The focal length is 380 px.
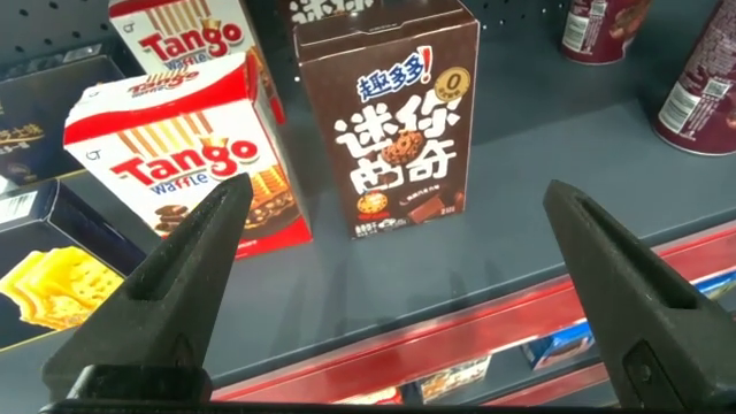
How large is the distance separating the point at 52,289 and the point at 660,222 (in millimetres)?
423

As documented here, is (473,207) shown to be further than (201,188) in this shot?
Yes

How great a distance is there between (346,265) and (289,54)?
0.811ft

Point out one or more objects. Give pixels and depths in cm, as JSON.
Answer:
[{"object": "brown box", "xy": [385, 115], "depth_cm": 20.9}, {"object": "wafer box", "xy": [184, 161], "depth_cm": 21.2}]

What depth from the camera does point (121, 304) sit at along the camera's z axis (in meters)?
0.08

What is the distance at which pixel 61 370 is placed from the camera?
6.3cm

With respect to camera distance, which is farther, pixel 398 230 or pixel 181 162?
pixel 398 230

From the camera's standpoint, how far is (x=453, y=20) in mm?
181

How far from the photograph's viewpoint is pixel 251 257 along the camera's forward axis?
0.30 meters

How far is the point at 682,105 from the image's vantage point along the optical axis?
0.951 ft

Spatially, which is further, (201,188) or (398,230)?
(398,230)

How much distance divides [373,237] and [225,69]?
155 mm

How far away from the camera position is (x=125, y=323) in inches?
2.84

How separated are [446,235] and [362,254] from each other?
0.216 feet

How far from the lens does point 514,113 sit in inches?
14.22

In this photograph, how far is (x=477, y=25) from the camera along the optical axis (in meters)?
0.18

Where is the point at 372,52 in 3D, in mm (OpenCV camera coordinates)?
(2, -76, 178)

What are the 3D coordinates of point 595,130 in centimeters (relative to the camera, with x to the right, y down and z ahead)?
(20.3, -7.4, 33.5)
